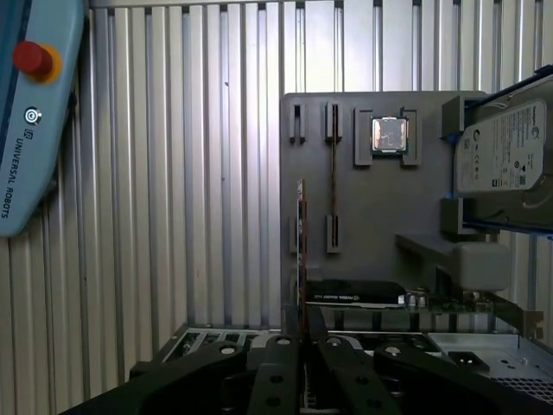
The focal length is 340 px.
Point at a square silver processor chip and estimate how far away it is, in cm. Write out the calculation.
Pixel: (390, 134)
Edges: (371, 134), (406, 134)
Apparent size = 406 - 371 = 35 px
Physical size ≈ 3.3 cm
Distance from the camera = focal length · physical size / apparent size = 340 · 3.3 / 35 = 32.1 cm
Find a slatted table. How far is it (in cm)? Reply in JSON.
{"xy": [174, 174], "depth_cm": 35.6}
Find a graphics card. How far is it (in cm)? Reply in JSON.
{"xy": [359, 295], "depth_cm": 27.7}
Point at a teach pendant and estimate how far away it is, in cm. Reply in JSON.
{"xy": [31, 121], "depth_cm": 32.1}
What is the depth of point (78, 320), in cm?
37.0
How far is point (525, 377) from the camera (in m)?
0.29
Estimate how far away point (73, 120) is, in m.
0.36
